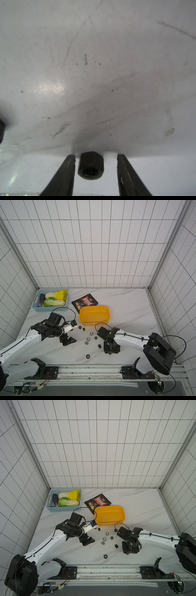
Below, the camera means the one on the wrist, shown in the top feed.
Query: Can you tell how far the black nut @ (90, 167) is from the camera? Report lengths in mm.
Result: About 92 mm.
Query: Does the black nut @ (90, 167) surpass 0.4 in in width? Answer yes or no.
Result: Yes.
